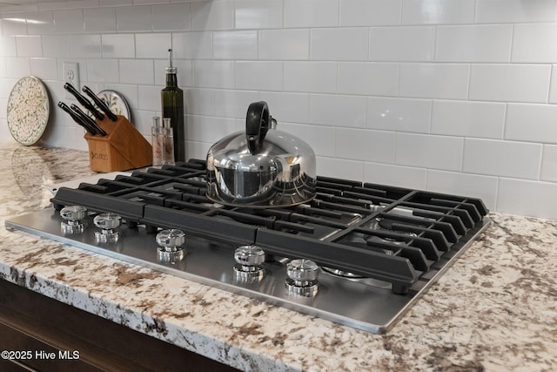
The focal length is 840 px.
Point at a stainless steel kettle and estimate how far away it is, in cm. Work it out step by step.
Location: (260, 165)
Edges: (207, 163), (315, 168)
Size in pixels = sqrt((315 - 207)^2 + (168 - 163)^2) = 108 px
Physical size ≈ 22.2 cm
Depth = focal length * physical size / size in pixels = 840 * 22.2 / 108 = 172.7 cm
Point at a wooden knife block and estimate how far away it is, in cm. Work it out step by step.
Location: (118, 147)
Edges: (87, 142), (152, 151)
Size in pixels = sqrt((152 - 87)^2 + (151 - 142)^2) = 66 px
Physical size ≈ 17.5 cm
Depth = focal length * physical size / size in pixels = 840 * 17.5 / 66 = 222.7 cm
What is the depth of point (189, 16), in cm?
223.5
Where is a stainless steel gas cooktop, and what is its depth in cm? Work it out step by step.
Location: (274, 247)
Edges: (10, 219), (459, 254)
Size in pixels = sqrt((459 - 10)^2 + (254 - 219)^2) = 450 px
Physical size ≈ 85.9 cm
Depth = focal length * physical size / size in pixels = 840 * 85.9 / 450 = 160.3 cm
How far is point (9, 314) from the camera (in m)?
1.645
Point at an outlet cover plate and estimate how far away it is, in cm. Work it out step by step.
Location: (71, 76)
Edges: (70, 62), (72, 98)
Size in pixels = sqrt((72 - 70)^2 + (98 - 62)^2) = 36 px
Physical size ≈ 11.2 cm
Depth = focal length * physical size / size in pixels = 840 * 11.2 / 36 = 261.3 cm
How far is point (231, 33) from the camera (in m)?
2.166
